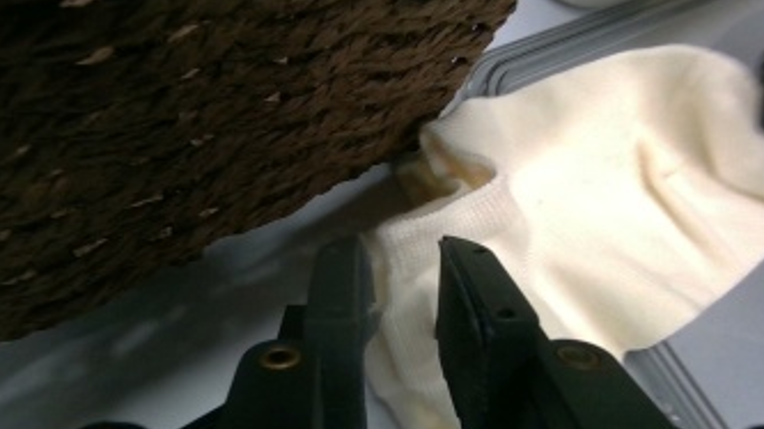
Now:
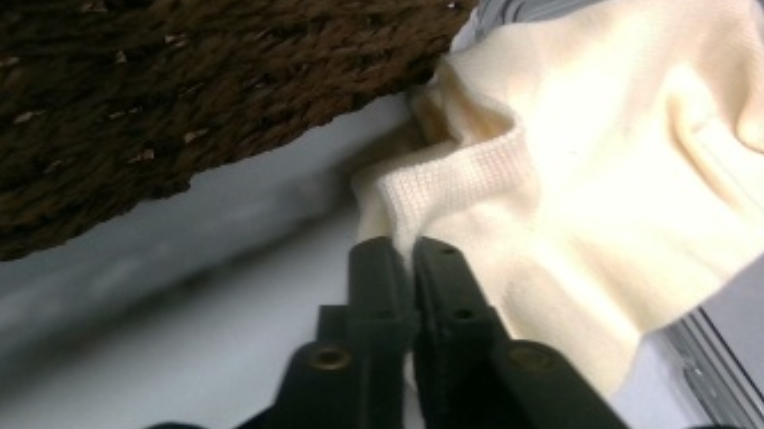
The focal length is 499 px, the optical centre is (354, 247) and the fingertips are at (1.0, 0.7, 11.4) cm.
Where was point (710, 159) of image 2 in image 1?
[679, 202]
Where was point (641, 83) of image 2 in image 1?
[611, 137]
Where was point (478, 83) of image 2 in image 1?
[461, 143]
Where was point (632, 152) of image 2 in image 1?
[604, 199]
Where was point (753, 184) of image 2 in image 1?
[721, 225]
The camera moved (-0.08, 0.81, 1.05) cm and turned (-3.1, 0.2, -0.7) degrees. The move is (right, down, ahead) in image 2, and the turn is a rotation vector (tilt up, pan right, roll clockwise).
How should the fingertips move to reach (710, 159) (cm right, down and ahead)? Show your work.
In image 1: (679, 202)
Lens distortion: small
Without the rotation = (679, 202) rotated by (3.1, -0.2, 0.7) degrees = (679, 179)
Shift in x = 679 - 710 = -31 px
Pixels from centre = 679 - 354 = 325 px
Depth = (focal length × move right - pixels from centre × move ahead) / shift = (499 × (-0.08) - 325 × 1.05) / (-31) = (-39.92 - 341.25) / (-31) = -381.17 / (-31) = 12.3 cm
Right of the camera = (x - centre x) × depth / focal length = (710 - 354) × 12.3 / 499 = 8.8 cm
Down from the camera = (y - centre y) × depth / focal length = (159 - 247) × 12.3 / 499 = -2.2 cm
From the fingertips = (right, down, depth) - fingertips = (8.8, -2.2, 12.3) - (1.0, 0.7, 11.4) = (7.8, -2.9, 0.9) cm
Between the fingers? no
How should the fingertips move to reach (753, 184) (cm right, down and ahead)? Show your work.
In image 1: (721, 225)
Lens distortion: small
Without the rotation = (721, 225) rotated by (3.1, -0.2, 0.7) degrees = (720, 202)
Shift in x = 720 - 753 = -33 px
Pixels from centre = 720 - 354 = 366 px
Depth = (focal length × move right - pixels from centre × move ahead) / shift = (499 × (-0.08) - 366 × 1.05) / (-33) = (-39.92 - 384.3) / (-33) = -424.22 / (-33) = 12.9 cm
Right of the camera ≈ 10.5 cm
Down from the camera ≈ -1.6 cm
From the fingertips = (right, down, depth) - fingertips = (10.5, -1.6, 12.9) - (1.0, 0.7, 11.4) = (9.5, -2.3, 1.5) cm
Between the fingers? no
